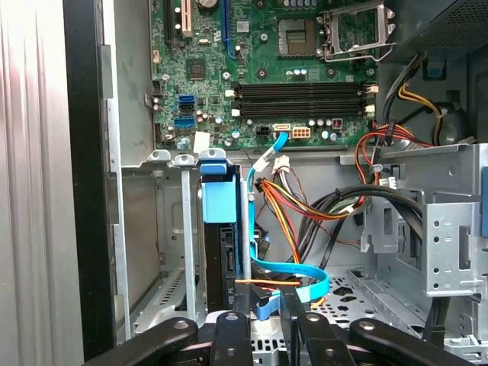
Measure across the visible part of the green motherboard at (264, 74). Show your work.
Actual span ≈ 24.5 cm
Opposite edges: (152, 74), (375, 74)
Apparent span = 375 - 152 = 223 px
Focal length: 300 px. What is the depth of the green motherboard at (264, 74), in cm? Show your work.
Distance = focal length * actual span / apparent span = 300 * 24.5 / 223 = 33.0 cm
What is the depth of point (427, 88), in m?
0.341
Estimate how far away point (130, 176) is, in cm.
27.1
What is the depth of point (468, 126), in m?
0.334
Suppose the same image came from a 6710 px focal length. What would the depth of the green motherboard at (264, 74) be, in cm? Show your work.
Distance = focal length * actual span / apparent span = 6710 * 24.5 / 223 = 737.2 cm
